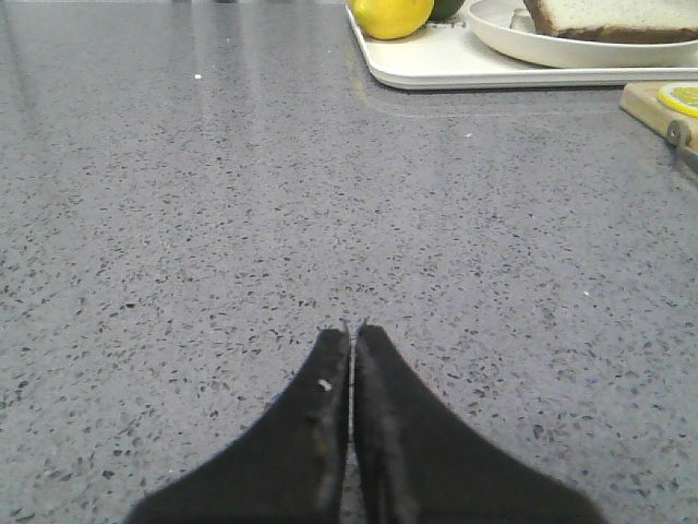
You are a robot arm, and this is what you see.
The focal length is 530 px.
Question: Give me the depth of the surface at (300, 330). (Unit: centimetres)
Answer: 18.8

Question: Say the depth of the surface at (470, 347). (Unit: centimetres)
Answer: 18.1

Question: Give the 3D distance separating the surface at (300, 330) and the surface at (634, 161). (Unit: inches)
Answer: 8.7

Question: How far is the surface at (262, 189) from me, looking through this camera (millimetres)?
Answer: 272

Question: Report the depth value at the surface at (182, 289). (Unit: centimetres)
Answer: 20.6

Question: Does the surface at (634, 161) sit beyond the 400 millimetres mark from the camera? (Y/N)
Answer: N

